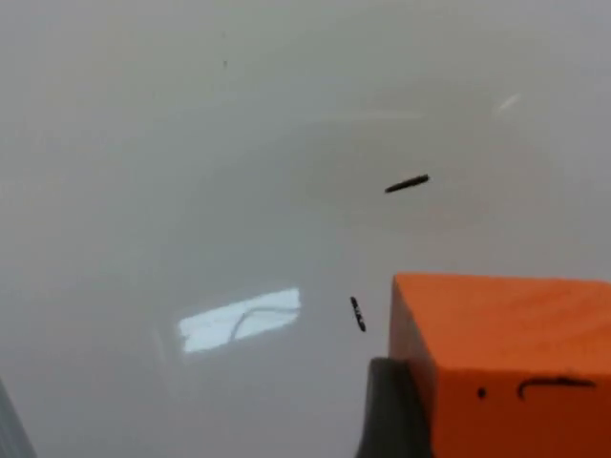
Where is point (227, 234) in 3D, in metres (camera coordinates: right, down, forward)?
(-0.025, -0.004, 0.189)

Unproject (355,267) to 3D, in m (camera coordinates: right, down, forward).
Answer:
(0.017, 0.007, 0.192)

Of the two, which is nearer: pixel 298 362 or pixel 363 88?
pixel 363 88

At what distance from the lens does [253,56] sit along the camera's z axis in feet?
0.579

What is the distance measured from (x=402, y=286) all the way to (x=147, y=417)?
4.52 inches

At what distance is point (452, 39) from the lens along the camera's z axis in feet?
0.573

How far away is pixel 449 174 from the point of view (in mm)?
185

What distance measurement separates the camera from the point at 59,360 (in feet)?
0.651

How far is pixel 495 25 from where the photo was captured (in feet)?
0.569

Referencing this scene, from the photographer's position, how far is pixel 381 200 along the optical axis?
18.7 centimetres

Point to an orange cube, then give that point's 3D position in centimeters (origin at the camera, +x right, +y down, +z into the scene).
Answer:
[505,363], at (3.1, 1.8, 9.1)

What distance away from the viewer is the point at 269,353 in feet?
0.650

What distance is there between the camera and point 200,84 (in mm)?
178

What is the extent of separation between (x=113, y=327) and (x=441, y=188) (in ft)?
0.386

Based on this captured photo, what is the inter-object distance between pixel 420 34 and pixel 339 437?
13.6 centimetres

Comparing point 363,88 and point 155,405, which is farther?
point 155,405

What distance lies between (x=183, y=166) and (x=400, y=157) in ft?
0.225
